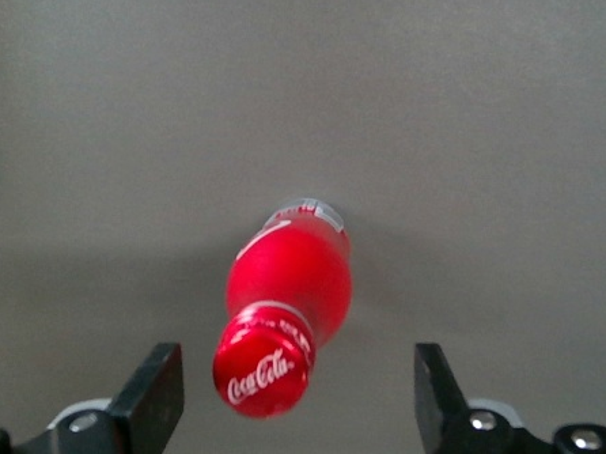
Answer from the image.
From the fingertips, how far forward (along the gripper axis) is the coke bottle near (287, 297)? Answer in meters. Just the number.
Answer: 0.010
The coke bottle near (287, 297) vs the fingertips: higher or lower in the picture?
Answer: Higher
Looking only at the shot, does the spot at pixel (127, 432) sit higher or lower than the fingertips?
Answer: Lower
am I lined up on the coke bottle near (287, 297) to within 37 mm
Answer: Yes
